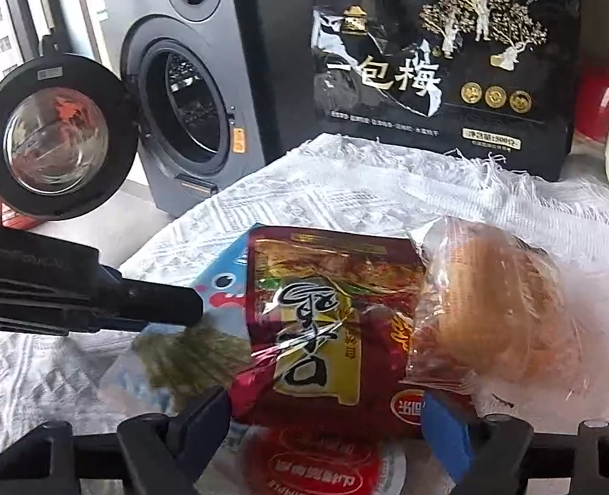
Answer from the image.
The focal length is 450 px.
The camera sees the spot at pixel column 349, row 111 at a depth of 38.1 cm.
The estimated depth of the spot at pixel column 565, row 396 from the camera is 15.5 cm.
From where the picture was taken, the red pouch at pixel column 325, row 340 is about 15.9 cm away.
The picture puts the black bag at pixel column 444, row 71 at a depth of 31.3 cm.
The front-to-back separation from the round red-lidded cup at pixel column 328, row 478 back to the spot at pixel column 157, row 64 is 90.0 cm.
